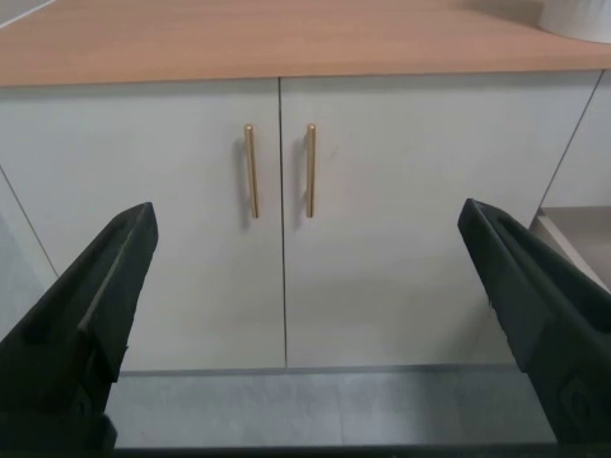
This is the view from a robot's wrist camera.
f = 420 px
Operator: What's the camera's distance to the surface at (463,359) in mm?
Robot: 979 millimetres
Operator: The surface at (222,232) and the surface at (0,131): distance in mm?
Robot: 341 millimetres
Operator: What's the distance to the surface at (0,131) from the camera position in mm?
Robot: 539 millimetres
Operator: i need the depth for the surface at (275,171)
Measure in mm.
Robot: 604 millimetres
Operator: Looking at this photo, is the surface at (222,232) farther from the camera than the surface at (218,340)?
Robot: nope
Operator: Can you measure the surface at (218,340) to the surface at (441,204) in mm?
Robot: 534 millimetres
